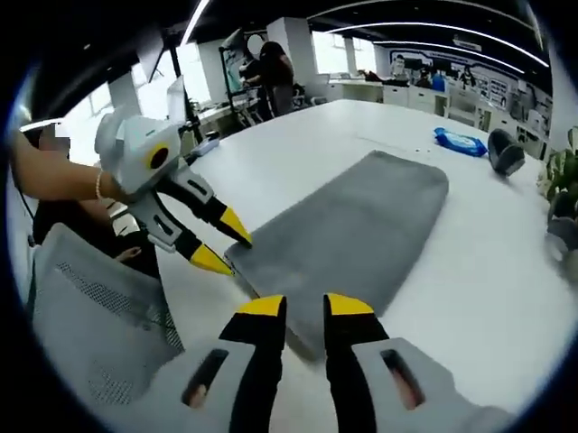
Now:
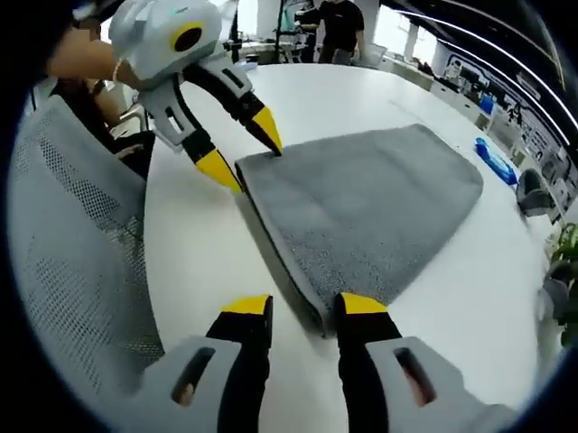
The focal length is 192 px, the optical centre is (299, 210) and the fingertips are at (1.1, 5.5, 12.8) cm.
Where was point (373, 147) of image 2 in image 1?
[333, 198]
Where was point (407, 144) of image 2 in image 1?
[365, 179]
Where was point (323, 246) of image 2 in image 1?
[308, 299]
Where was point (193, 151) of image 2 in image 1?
[185, 249]
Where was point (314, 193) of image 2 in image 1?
[291, 263]
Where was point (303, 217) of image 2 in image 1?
[285, 283]
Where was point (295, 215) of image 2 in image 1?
[281, 285]
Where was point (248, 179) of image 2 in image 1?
[237, 264]
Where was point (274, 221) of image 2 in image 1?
[264, 291]
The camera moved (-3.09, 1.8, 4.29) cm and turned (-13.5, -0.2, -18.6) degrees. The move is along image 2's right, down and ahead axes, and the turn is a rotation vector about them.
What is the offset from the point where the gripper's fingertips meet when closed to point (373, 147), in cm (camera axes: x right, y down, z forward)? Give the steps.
In image 1: (333, 198)
Lens distortion: too large to triangulate
Estimated depth ≈ 22.9 cm
Right of the camera ≈ 9.8 cm
Down from the camera ≈ -8.3 cm
From the fingertips = (right, down, depth) - fingertips = (9.8, -8.3, 22.9) - (1.1, 5.5, 12.8) = (8.7, -13.8, 10.1) cm
Between the fingers? no
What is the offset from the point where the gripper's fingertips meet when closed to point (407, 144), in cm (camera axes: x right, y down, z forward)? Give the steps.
In image 1: (365, 179)
Lens distortion: too large to triangulate
Estimated depth ≈ 25.0 cm
Right of the camera ≈ 16.8 cm
Down from the camera ≈ -10.2 cm
From the fingertips = (right, down, depth) - fingertips = (16.8, -10.2, 25.0) - (1.1, 5.5, 12.8) = (15.7, -15.7, 12.2) cm
Between the fingers? no
